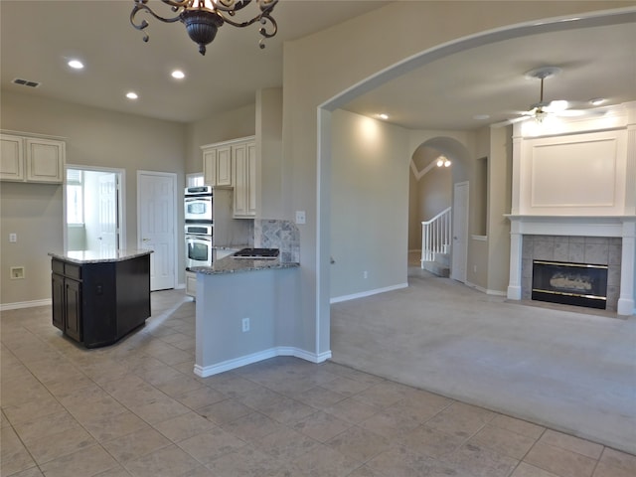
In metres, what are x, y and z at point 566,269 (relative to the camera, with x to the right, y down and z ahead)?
(3.85, 0.48, 6.21)

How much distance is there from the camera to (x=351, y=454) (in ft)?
7.29

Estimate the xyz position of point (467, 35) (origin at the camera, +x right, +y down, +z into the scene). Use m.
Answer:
(0.97, -1.31, 2.59)

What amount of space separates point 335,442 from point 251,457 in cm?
49

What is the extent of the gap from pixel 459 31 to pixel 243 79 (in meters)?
3.03

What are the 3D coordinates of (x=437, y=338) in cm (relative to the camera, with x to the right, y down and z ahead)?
(131, 109, 439)

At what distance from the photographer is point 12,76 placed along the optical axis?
4887 millimetres

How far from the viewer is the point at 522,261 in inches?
258

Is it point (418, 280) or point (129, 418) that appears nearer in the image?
point (129, 418)

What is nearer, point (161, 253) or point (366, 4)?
point (366, 4)

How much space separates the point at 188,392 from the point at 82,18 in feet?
10.6

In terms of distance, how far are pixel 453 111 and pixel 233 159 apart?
11.0ft

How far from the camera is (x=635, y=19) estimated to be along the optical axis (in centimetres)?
213

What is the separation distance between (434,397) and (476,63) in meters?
3.22

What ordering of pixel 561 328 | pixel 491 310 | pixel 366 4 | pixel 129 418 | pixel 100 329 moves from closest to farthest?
pixel 129 418
pixel 366 4
pixel 100 329
pixel 561 328
pixel 491 310

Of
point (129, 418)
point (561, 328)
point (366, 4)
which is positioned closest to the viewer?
point (129, 418)

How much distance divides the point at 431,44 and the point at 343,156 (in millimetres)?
3328

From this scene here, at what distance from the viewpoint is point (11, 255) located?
5633 millimetres

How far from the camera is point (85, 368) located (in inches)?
138

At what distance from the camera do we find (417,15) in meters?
2.89

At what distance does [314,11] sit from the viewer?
3.26 metres

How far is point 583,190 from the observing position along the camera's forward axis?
19.5 ft

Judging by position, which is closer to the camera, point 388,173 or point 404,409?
point 404,409
